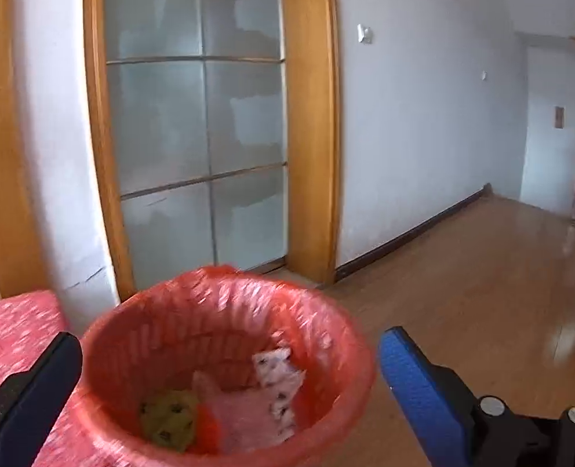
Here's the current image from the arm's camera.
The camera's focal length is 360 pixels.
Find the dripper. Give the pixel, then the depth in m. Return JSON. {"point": null, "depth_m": null}
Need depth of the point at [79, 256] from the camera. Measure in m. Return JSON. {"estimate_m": 0.910}
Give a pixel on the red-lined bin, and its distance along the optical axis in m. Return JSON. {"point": [116, 352], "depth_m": 0.336}
